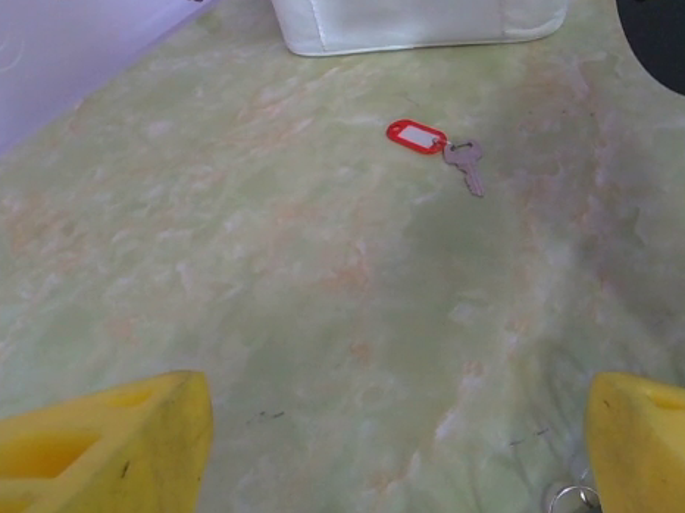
Question: Right or left: which way to slide the gripper toward the red-tagged key @ <437, 143>?
(A) right
(B) left
Answer: (A)

Question: Along the approach vector, what's the offset from the TCP to the red-tagged key @ <437, 143>?
(A) 29 centimeters
(B) 61 centimeters
Answer: (A)

